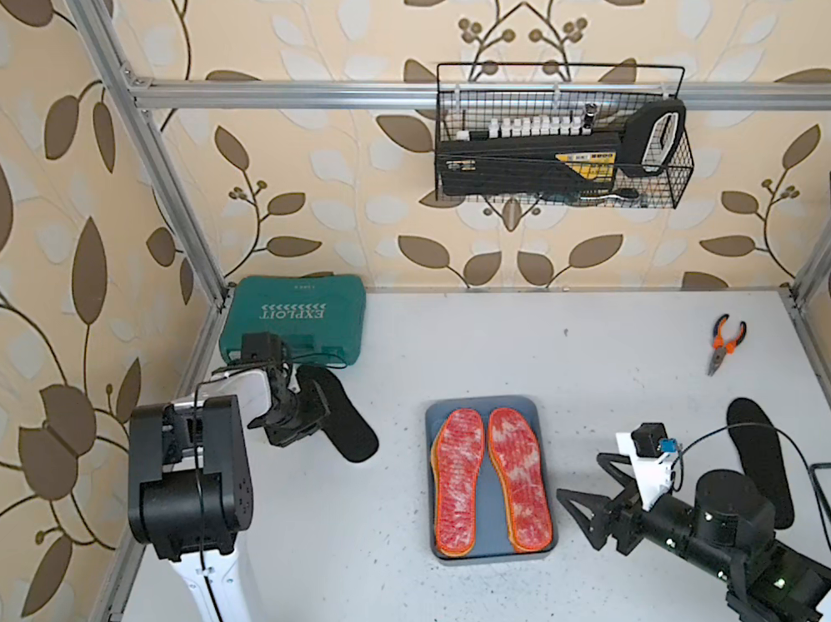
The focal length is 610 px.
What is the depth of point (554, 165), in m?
0.843
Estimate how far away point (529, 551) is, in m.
0.882
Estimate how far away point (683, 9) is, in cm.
84.9
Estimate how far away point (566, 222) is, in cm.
113.7
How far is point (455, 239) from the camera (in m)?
1.165
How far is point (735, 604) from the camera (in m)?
0.608
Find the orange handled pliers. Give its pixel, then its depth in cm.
(721, 345), 112.8 cm
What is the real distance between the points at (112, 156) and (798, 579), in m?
1.063
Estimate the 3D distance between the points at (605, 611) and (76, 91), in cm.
102.7
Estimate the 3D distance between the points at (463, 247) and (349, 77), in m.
0.374
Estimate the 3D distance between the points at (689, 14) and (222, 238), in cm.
88.0
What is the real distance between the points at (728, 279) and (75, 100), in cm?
116.1
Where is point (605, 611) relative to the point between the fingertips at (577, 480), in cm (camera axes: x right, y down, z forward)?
5.4, 20.0, 8.4
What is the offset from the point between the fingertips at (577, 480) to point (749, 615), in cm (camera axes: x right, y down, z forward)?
13.4, 9.3, -17.8
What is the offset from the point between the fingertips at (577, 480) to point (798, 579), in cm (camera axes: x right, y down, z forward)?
18.1, 5.8, -17.8
